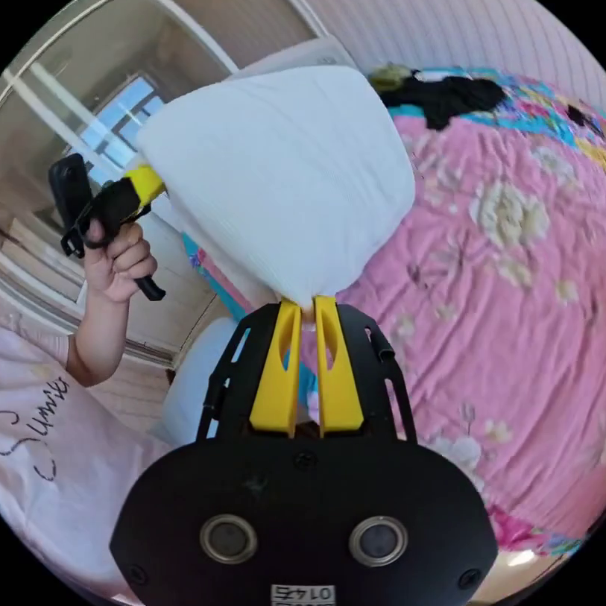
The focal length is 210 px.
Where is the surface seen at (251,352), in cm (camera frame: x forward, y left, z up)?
(8.2, 2.1, -2.0)

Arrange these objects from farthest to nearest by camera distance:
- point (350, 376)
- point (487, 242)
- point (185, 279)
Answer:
point (185, 279)
point (487, 242)
point (350, 376)

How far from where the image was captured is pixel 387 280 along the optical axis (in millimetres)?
302

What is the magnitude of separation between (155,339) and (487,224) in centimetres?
179.7

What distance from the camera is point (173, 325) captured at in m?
1.35

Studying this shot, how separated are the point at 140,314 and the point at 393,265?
1.48m

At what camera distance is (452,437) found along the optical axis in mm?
180

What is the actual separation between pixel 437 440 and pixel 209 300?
4.968 ft

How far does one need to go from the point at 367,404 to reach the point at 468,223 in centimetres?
37.0

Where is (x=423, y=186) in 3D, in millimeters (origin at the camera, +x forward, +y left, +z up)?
(349, -247, 239)

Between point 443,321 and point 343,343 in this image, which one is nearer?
point 343,343

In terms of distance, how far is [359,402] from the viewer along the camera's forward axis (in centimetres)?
6.4

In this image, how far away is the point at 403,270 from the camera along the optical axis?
0.30m

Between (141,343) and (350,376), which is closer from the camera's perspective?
(350,376)

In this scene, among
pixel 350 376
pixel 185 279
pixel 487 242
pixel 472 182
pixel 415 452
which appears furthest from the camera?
pixel 185 279

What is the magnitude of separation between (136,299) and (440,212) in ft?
4.97

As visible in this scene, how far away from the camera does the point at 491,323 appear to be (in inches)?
7.89

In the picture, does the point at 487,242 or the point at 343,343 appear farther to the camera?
the point at 487,242

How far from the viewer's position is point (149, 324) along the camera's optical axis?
1.22 metres

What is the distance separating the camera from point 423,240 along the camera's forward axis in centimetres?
30.6

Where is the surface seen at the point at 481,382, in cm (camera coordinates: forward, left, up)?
(18.6, -21.6, -9.8)

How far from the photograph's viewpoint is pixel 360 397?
6.6cm

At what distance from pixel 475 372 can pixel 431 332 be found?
0.258ft
